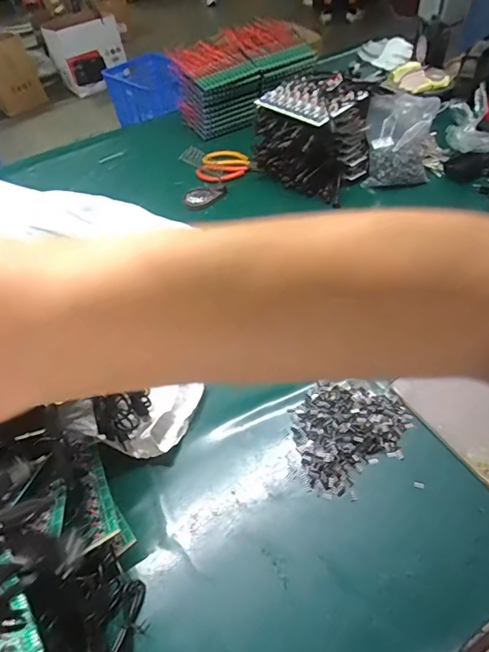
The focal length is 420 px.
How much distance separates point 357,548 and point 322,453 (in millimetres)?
97

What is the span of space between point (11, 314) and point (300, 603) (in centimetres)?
40.8

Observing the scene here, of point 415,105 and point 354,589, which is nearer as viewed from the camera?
point 354,589

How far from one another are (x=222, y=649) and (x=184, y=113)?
3.073ft

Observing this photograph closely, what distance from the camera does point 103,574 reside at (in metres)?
0.404

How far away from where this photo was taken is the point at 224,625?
1.261 feet

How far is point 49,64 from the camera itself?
220.7 cm

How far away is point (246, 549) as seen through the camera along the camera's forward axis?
423 mm

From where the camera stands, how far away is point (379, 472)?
0.456 meters

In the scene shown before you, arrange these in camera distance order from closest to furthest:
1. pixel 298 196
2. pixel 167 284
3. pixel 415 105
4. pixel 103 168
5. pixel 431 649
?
pixel 167 284 → pixel 431 649 → pixel 415 105 → pixel 298 196 → pixel 103 168

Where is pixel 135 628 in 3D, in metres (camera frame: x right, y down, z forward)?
(-0.101, 0.281, 0.386)

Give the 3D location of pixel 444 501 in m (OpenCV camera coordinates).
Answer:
(0.208, 0.182, 0.433)

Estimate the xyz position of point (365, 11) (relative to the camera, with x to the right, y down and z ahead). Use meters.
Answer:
(0.451, -1.172, 1.551)

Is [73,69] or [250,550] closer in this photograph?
[250,550]

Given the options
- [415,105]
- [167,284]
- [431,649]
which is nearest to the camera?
[167,284]

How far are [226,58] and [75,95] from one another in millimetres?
1769

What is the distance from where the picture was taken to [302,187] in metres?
0.736

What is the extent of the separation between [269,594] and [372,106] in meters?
0.660

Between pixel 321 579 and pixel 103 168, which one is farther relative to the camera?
pixel 103 168

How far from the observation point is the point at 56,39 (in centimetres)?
206.3

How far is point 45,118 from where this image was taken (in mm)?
2195

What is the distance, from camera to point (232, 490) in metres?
0.464

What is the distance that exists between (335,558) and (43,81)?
8.802 feet
